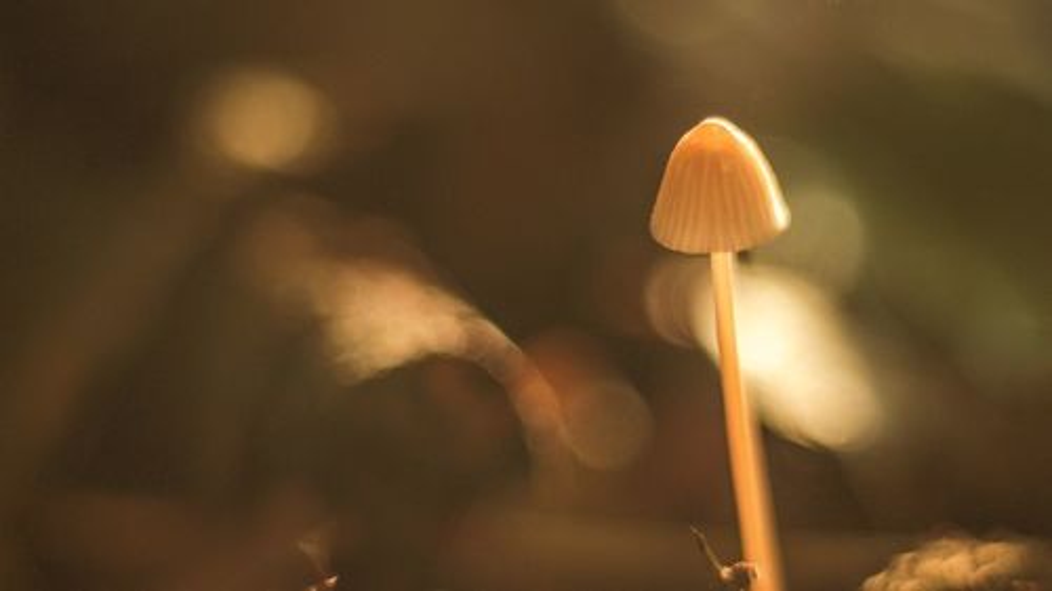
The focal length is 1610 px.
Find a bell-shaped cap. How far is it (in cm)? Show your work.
Pixel: (718, 194)
Opposite edges: (695, 253), (739, 129)
Apparent size = sqrt((739 - 695)^2 + (253 - 129)^2) = 132 px
Actual size: about 1.1 cm
Depth = focal length * actual size / apparent size = 1610 * 1.1 / 132 = 13.4 cm
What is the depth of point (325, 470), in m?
0.168
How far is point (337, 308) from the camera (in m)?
0.182
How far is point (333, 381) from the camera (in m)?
0.171
